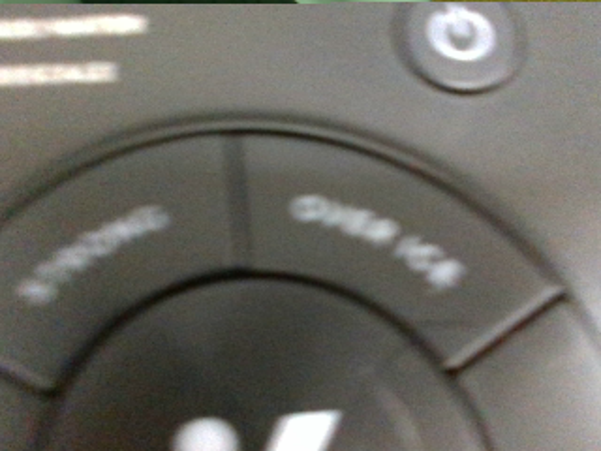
- How far off is the spot at pixel (0, 228) from whoever took this picture? (Unit: centimeters) Format: JSON
- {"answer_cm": 5.2}
- Estimate how far the spot at pixel (241, 408) lies from the spot at pixel (0, 228) in the physical scene. (Unit: centimeters) Format: JSON
- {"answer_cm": 2.7}
- How far off is the spot at pixel (10, 51) from whoever took this picture? (Unit: centimeters) Format: JSON
- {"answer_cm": 5.6}
- What depth would a depth sensor at the camera report for the spot at pixel (164, 406)? (Unit: centimeters) Format: JSON
- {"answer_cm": 5.0}
- How far is the spot at pixel (138, 294) from me, looking through this camera? (Unit: centimeters) Format: JSON
- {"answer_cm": 5.1}
